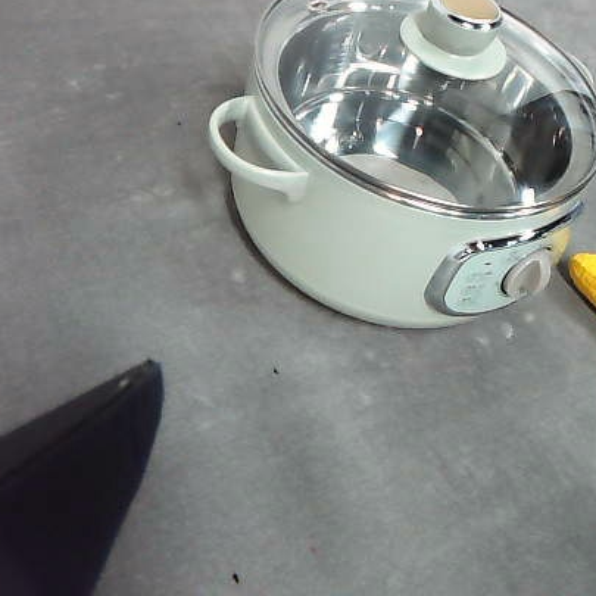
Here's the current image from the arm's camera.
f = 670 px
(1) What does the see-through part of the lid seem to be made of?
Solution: Clear glass
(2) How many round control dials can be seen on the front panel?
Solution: There is one control dial.
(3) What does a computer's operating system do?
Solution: It manages the computer's hardware and lets other programs run on it.
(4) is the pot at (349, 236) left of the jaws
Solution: yes
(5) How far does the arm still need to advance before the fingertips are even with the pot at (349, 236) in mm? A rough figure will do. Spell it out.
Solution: two hundred fifty-two millimetres
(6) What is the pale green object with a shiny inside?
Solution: An electric cooking pot
